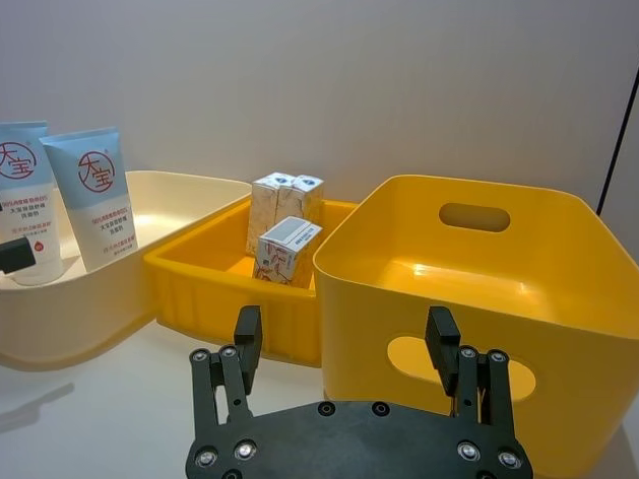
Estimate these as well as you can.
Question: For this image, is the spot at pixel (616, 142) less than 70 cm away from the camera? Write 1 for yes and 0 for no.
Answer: 1

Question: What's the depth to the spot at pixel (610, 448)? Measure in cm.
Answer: 26.9 cm

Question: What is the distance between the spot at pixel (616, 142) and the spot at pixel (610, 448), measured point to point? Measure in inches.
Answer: 11.8 in

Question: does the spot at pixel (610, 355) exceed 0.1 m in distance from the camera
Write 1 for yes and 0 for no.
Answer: 1

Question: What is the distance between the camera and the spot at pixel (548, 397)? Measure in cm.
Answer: 21.5 cm

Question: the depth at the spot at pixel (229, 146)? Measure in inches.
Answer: 22.7 in

